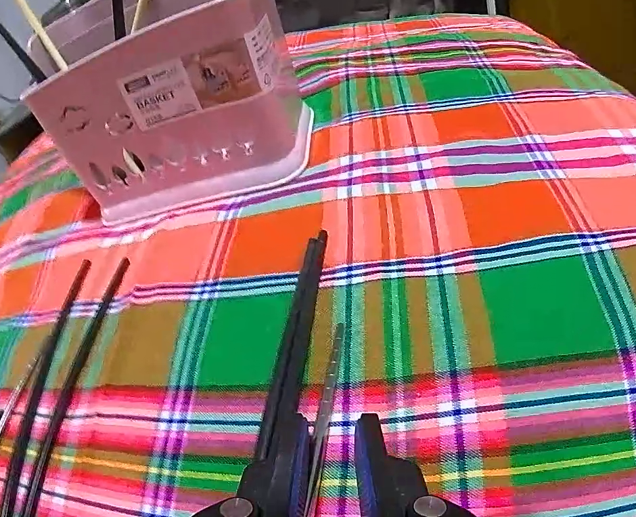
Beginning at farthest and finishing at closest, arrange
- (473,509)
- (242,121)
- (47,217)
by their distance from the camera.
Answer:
(47,217)
(242,121)
(473,509)

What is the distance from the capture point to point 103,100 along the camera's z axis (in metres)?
0.194

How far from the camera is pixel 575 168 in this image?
176mm

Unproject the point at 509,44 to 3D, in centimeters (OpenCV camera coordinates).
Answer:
(15.7, -18.7, 29.2)

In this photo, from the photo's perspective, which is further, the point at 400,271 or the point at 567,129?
the point at 567,129

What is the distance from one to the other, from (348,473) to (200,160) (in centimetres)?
18.4

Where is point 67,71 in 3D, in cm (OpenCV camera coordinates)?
(-13.1, -10.5, 17.6)

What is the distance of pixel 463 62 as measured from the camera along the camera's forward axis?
0.920 ft

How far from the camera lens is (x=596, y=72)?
0.800 ft

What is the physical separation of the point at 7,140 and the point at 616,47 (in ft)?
7.815

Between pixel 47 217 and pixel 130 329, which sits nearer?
pixel 130 329

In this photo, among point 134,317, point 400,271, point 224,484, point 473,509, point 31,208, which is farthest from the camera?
point 31,208

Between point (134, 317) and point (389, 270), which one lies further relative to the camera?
point (134, 317)

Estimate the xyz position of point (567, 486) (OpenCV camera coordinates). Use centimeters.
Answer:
(7.2, 6.3, 9.0)

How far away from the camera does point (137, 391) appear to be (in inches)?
6.06

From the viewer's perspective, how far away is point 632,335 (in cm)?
11.2

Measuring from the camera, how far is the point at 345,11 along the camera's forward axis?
1.397 m

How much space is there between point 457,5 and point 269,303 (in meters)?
1.645

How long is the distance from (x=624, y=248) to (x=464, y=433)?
4.04 inches

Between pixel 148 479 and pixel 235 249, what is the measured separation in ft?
0.367

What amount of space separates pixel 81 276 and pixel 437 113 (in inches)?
9.30

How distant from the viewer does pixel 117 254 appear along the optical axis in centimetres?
22.6

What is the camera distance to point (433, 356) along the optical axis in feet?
0.434
